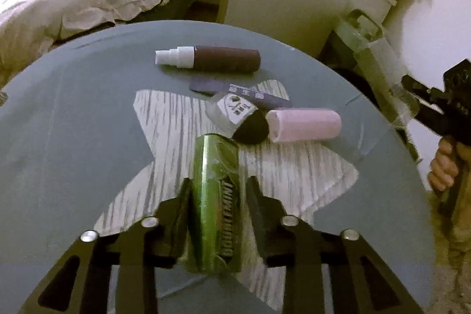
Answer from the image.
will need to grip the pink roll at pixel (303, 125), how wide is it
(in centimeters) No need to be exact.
~3 centimeters
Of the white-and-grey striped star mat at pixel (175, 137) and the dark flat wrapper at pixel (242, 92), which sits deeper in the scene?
The dark flat wrapper
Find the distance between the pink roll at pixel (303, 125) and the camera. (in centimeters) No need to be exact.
~15 centimeters
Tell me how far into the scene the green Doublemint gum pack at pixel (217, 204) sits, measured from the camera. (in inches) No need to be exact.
~4 inches
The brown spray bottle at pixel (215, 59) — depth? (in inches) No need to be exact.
~8 inches
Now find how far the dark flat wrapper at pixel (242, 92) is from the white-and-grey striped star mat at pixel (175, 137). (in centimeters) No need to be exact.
~7 centimeters
